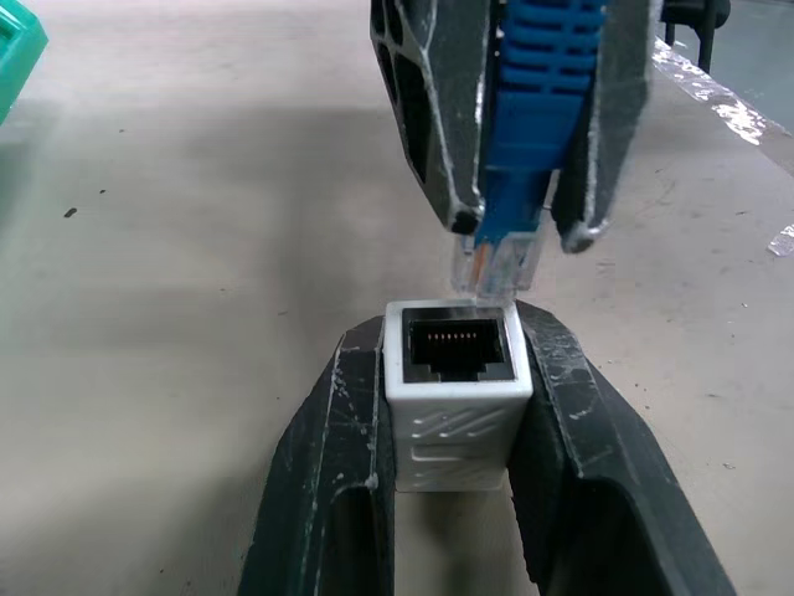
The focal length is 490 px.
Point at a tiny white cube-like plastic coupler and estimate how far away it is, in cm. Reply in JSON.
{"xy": [455, 396], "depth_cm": 6.9}
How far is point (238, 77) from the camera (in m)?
0.185
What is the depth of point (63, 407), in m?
0.093
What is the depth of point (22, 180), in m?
0.139
